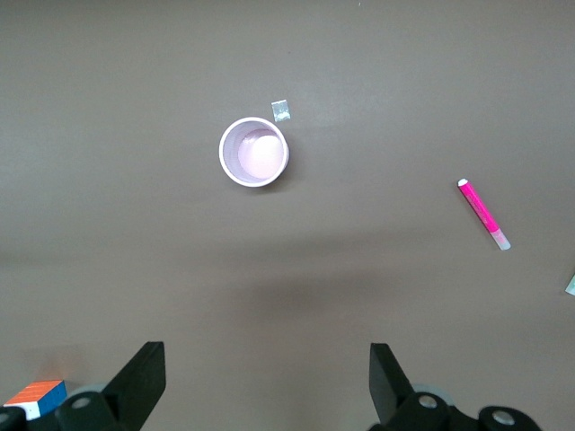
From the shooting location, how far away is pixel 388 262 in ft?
1.855

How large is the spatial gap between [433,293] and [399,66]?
36.0 centimetres

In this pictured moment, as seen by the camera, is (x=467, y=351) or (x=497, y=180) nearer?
(x=497, y=180)

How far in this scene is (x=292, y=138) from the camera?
0.544 m

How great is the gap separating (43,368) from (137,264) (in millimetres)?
278

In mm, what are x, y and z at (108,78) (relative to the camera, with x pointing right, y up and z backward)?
(-287, 222, -545)

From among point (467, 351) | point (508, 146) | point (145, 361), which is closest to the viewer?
point (145, 361)

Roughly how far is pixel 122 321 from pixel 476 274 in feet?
1.985

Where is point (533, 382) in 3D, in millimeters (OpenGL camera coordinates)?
(410, -274, -582)

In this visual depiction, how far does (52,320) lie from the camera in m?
0.616

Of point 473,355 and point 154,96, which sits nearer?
point 154,96

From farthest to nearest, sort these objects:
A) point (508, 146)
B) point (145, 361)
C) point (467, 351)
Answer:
point (467, 351)
point (508, 146)
point (145, 361)

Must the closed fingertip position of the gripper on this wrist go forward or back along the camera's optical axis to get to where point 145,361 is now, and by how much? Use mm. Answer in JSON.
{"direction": "back", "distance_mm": 33}

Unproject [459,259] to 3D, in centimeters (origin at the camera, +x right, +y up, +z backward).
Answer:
(27.3, -6.5, -55.8)

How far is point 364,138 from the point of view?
0.538m

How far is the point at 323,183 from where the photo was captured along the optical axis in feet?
1.810

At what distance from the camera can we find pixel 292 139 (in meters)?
0.544

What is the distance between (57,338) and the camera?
0.621 m

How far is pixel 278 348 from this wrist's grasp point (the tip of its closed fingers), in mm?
464

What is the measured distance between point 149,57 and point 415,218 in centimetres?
48.7

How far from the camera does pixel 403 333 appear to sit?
1.909 ft

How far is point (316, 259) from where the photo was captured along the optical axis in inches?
22.48

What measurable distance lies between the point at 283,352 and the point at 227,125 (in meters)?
0.391

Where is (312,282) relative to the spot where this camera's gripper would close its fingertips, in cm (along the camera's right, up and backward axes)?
(4.7, -4.2, -41.3)

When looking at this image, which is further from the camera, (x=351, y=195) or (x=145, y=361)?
(x=351, y=195)

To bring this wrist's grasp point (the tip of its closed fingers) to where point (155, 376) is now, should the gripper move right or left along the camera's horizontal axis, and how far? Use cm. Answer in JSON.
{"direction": "left", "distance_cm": 4.5}

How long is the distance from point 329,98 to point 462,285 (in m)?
0.368
